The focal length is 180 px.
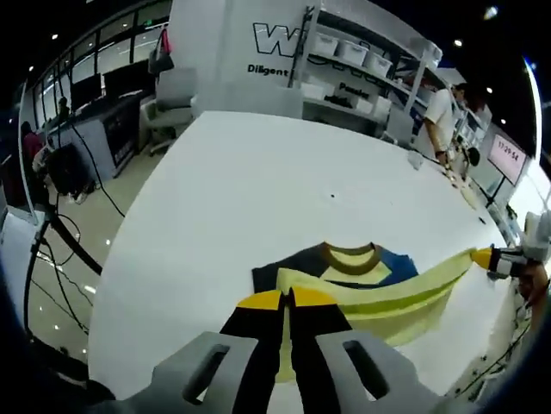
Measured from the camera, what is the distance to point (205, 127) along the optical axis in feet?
2.094

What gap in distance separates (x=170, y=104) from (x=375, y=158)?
6.696 feet

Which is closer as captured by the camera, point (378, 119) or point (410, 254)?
point (410, 254)

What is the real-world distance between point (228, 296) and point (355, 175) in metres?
0.512

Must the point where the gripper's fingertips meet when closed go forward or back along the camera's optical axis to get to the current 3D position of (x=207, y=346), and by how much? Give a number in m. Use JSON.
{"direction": "back", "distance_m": 0.074}

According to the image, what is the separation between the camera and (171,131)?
1680 millimetres

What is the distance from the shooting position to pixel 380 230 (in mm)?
395

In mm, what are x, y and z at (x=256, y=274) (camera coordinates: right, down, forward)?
(-37, 106, 271)

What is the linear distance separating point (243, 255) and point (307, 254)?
0.368 feet

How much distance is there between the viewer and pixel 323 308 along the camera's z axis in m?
0.081

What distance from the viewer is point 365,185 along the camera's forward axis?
527 millimetres

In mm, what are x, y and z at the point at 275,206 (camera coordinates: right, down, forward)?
(-8, -1, 391)

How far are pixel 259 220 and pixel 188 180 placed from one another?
0.680 feet

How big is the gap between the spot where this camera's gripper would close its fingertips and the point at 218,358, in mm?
79

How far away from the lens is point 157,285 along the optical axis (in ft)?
0.723

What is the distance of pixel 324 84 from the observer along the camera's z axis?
5.833 feet

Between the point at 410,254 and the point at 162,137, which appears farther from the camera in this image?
the point at 162,137

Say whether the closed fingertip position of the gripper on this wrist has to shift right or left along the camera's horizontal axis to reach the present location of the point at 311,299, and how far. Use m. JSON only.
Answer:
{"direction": "right", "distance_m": 0.020}

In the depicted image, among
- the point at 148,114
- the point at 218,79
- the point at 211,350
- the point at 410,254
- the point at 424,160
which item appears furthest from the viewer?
the point at 218,79

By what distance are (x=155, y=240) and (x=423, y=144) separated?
1737 mm

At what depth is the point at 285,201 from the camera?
1.340 feet

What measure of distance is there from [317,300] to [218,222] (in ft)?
0.922

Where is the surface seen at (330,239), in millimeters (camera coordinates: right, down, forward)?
(101, 64, 352)

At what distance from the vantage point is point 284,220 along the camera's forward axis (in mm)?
367

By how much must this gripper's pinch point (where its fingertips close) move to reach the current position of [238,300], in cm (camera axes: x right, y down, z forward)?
(-5.9, 8.7, 11.6)

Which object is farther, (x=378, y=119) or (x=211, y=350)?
(x=378, y=119)

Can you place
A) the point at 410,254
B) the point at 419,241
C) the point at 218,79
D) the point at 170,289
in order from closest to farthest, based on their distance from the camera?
1. the point at 170,289
2. the point at 410,254
3. the point at 419,241
4. the point at 218,79
